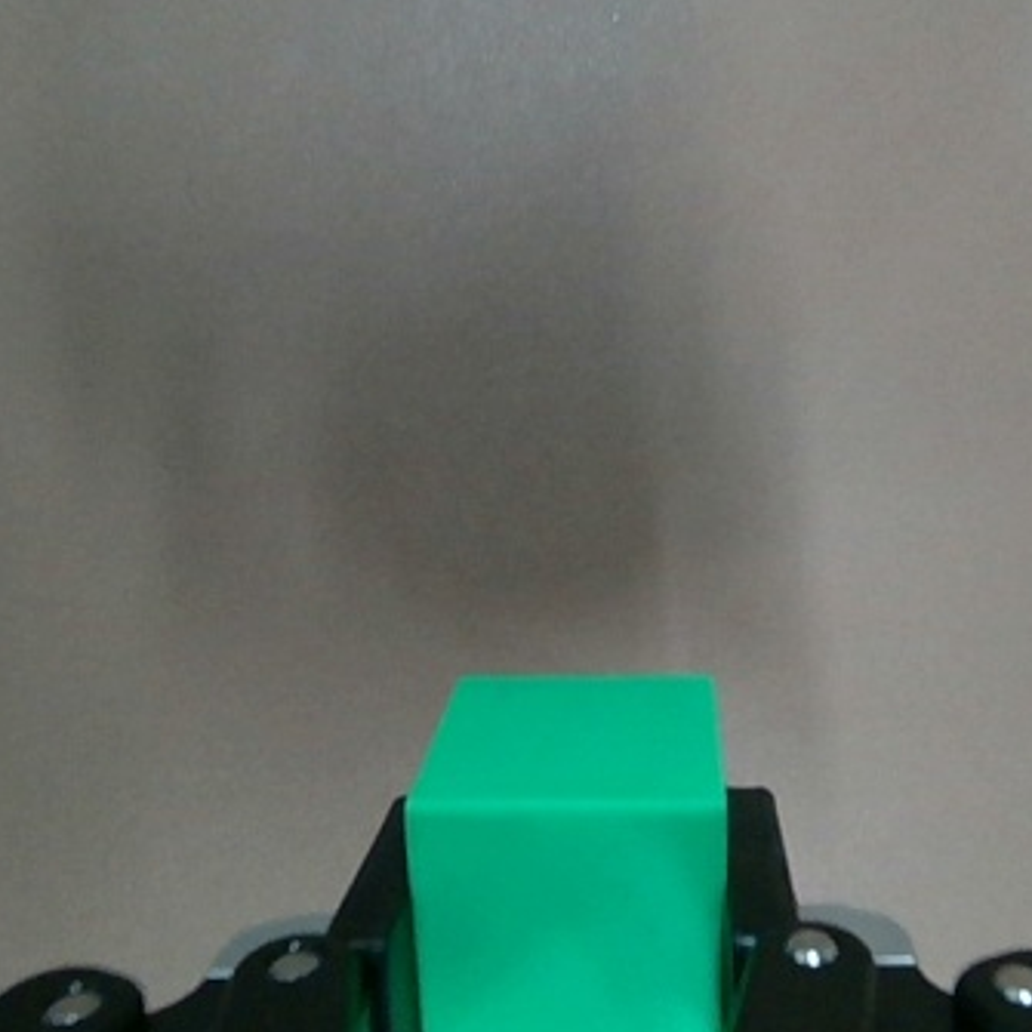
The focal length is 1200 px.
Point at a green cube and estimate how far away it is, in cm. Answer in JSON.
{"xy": [568, 808], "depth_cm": 12.5}
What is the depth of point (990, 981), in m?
0.11
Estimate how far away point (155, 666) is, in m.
0.23
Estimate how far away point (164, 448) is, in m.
0.23
